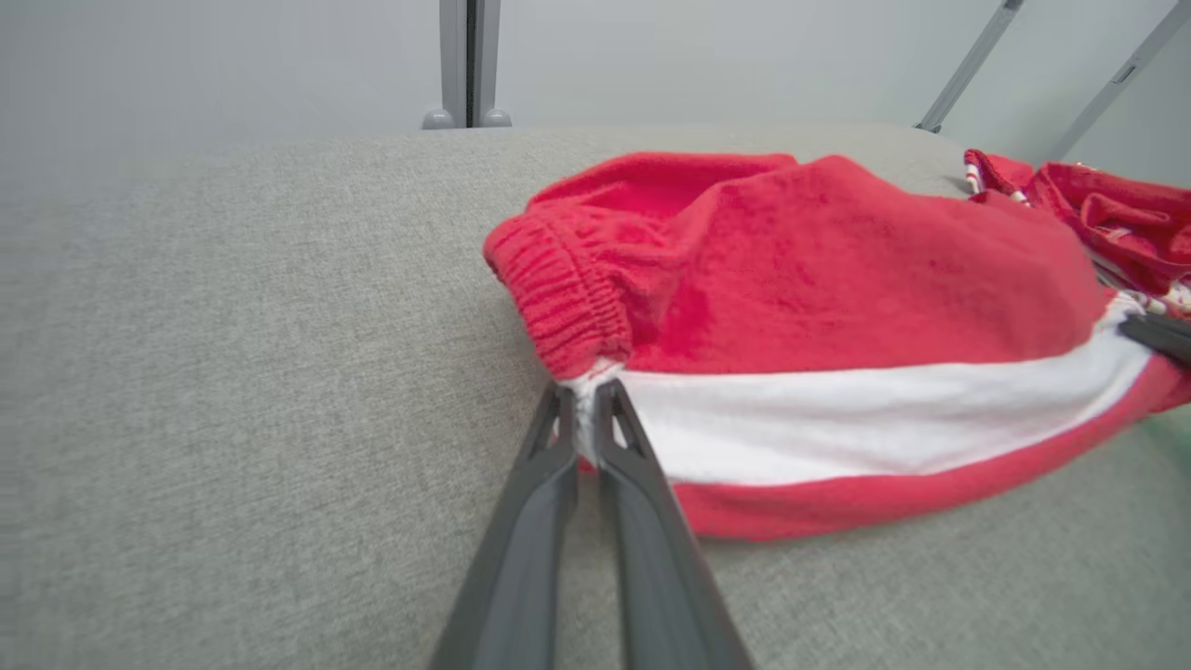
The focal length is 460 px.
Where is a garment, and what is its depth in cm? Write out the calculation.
Position in the image: (849, 328)
Endpoints: (837, 156), (837, 529)
Apparent size = 529 − 156 = 373 px
True size ≈ 11.1 cm
Depth = focal length × true size ÷ apparent size = 460 × 11.1 ÷ 373 = 13.7 cm
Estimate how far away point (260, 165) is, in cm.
21.7
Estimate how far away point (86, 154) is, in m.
0.432
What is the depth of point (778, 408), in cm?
12.7
